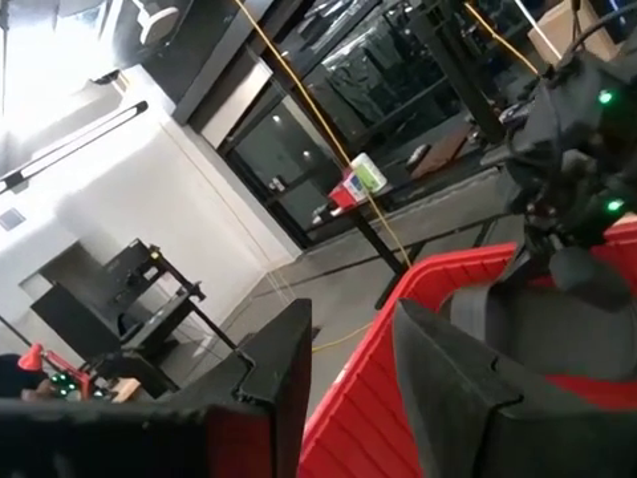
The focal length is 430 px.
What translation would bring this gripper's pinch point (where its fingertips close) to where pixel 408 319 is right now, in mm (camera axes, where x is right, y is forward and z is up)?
(10, -18, 3)

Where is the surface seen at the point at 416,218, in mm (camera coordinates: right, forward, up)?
(883, 3907, 186)

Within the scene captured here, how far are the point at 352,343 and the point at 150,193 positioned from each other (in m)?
2.847

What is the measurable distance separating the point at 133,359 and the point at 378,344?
304.1 centimetres

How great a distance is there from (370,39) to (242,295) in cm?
310.2

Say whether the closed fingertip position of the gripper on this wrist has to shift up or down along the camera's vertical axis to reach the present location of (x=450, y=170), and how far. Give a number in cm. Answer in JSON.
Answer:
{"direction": "up", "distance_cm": 33.6}

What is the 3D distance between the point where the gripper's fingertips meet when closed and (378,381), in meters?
0.501

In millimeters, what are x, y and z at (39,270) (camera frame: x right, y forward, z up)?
(-2492, 3776, -278)

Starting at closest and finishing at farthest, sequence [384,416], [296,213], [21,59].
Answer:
[384,416], [21,59], [296,213]

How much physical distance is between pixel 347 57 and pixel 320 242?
239.7 centimetres

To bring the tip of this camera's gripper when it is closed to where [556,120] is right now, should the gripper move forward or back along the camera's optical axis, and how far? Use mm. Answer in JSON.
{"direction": "forward", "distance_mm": 246}

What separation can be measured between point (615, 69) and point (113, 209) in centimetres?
460.8

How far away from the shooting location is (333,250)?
16.489 ft

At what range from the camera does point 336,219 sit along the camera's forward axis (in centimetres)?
294.5

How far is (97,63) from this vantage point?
3.693 metres

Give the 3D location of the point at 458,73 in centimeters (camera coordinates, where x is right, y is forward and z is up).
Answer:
(34.9, 107.4, 41.3)

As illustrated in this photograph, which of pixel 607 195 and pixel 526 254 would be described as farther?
pixel 526 254

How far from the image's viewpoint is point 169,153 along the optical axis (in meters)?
4.809

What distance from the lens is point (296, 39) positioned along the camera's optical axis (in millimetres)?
4061

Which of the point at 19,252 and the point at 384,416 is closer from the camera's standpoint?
the point at 384,416

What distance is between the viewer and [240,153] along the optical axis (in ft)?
16.989

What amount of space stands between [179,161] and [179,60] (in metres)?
1.079

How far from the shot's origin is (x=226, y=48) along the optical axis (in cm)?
419.0

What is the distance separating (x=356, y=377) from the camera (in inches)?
21.76

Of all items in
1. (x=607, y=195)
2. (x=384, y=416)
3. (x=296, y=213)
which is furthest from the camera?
(x=296, y=213)

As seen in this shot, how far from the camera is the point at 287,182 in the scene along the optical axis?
5.154m
